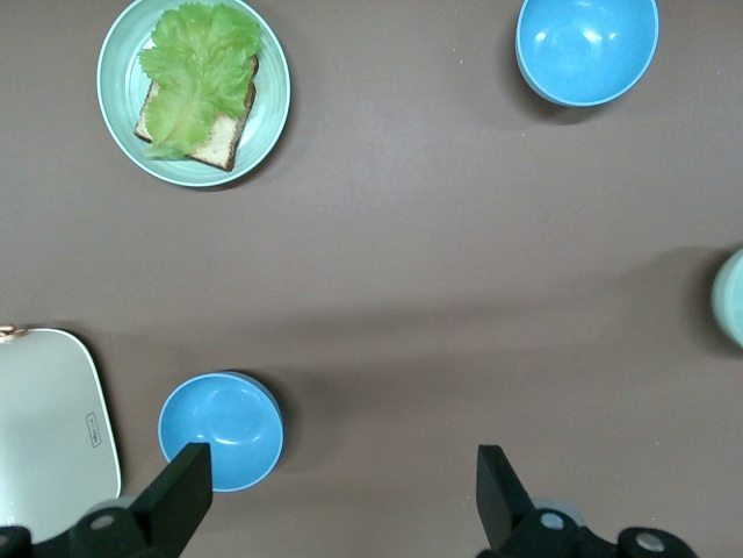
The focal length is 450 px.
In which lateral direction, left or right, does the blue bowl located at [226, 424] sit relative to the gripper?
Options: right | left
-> left
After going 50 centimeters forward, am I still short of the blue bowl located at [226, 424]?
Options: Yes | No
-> No
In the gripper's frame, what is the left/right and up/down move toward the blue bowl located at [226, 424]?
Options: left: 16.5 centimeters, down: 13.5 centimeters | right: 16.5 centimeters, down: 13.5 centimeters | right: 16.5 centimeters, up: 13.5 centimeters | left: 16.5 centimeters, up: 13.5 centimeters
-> left: 16.5 centimeters, down: 13.5 centimeters
